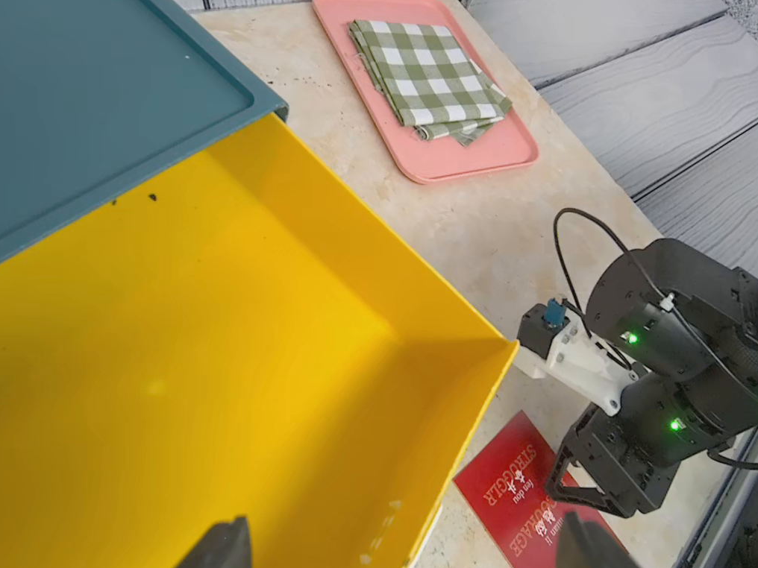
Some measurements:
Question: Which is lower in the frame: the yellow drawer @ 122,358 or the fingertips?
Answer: the fingertips

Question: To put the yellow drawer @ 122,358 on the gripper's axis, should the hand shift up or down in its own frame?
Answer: down

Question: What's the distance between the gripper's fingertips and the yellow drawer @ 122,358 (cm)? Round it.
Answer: 18

